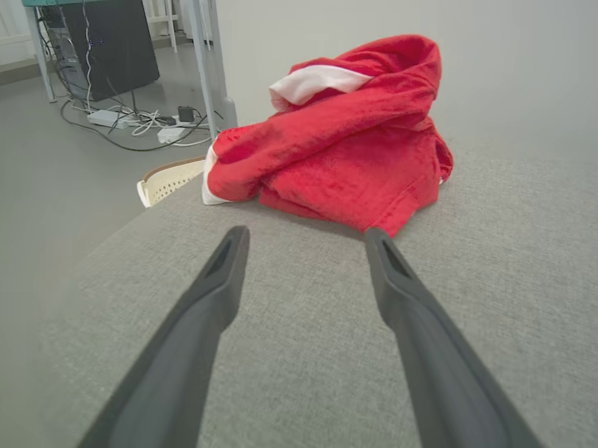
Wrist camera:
Depth-wise, which is further back, the spot at pixel 523,159 or the spot at pixel 110,287?
Answer:
the spot at pixel 523,159
In this picture, how far from the camera is the spot at pixel 338,351? In m, please.
Answer:
0.177 m
Can you see whether the spot at pixel 24,292 or the spot at pixel 479,342 is farther from the camera?
Answer:
the spot at pixel 24,292
